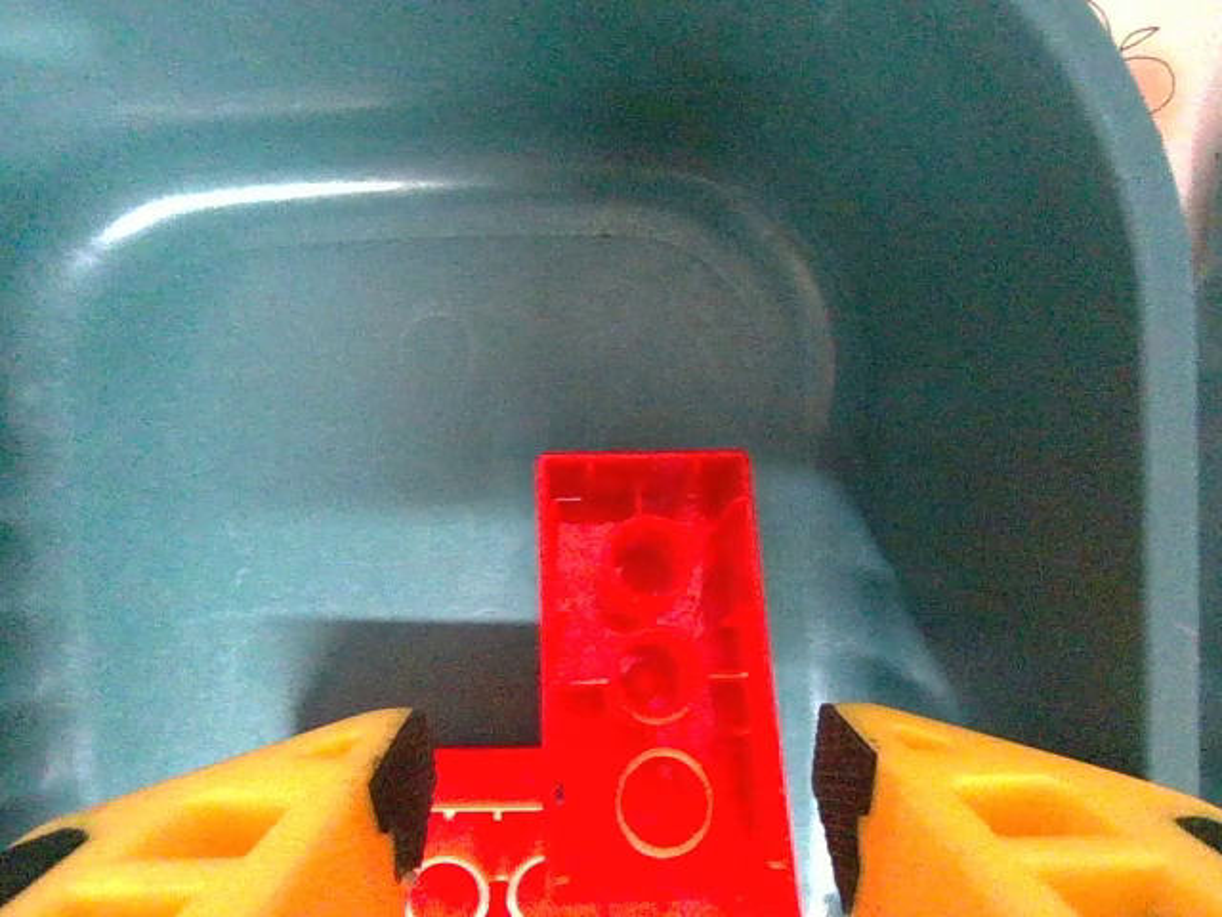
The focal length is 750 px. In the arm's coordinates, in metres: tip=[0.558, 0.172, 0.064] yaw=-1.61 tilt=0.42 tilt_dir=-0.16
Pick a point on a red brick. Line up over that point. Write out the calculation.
Red brick: at (659, 669)
Where the gripper would land: (624, 732)
Error right in the picture: about 0.006 m
Error up in the picture: about 0.007 m
Picture right, in the arm's axes = (cos(yaw), sin(yaw)) = (cos(-1.61), sin(-1.61)) = (-0.039, -0.999)
Picture up, in the arm's axes = (-sin(yaw), cos(yaw)) = (0.999, -0.039)
Move = error right * picture right + error up * picture up = 0.006 * (-0.039, -0.999) + 0.007 * (0.999, -0.039) = (0.007, -0.006) m
Target = tip + move = (0.558, 0.172) + (0.007, -0.006) = (0.565, 0.166) m
Distance to move = sqrt(0.007^2 + (-0.006)^2) = 0.009 m
Already lined up (within 0.02 m)? 0.009 < 0.02, so yes
